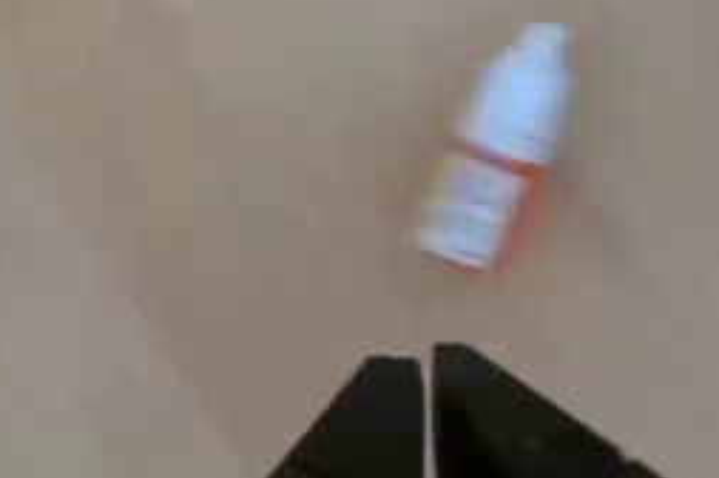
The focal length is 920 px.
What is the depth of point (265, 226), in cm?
19.2
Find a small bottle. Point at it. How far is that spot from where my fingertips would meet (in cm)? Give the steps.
Where the fingertips would meet: pixel (423, 380), depth ~ 10.9 cm
Small bottle: pixel (510, 129), depth ~ 17.5 cm
Ahead = object depth - fingertip depth = 17.5 - 10.9 = 6.6 cm
Right of the fingertips ~ 2.3 cm
Down from the fingertips ~ -3.6 cm
Distance = sqrt(ahead**2 + right**2 + down**2) = sqrt(6.6**2 + 2.3**2 + (-3.6)**2) = 7.9 cm
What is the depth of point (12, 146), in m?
0.199
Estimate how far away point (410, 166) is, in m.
0.183
